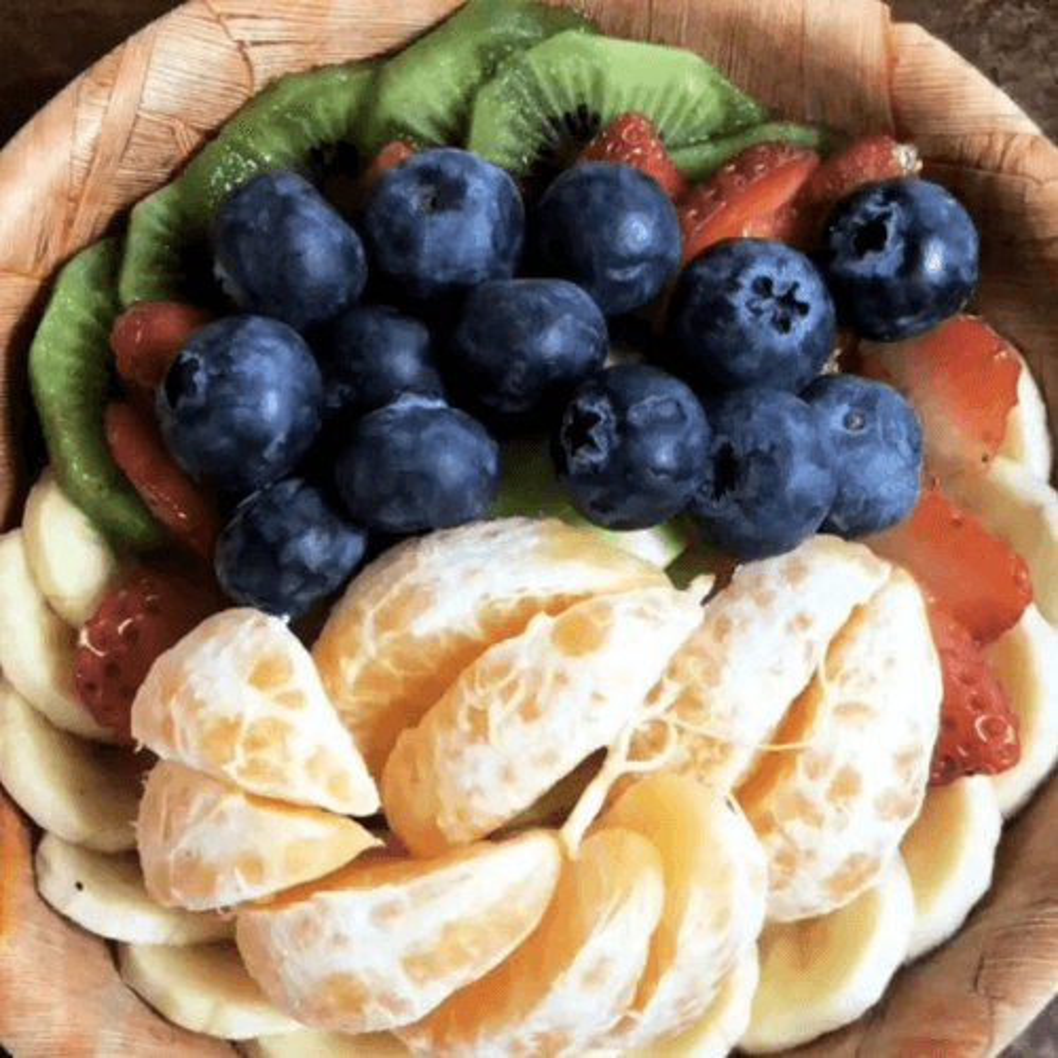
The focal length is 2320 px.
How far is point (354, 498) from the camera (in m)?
0.249
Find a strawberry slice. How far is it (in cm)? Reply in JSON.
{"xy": [970, 707], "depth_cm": 26.2}
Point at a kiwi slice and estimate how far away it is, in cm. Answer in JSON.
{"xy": [602, 96], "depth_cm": 28.3}
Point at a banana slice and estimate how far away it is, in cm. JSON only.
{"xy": [115, 898], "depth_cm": 26.6}
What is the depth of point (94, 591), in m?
0.269
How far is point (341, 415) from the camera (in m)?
0.259
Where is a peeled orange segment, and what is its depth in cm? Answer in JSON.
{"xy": [453, 612], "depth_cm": 24.7}
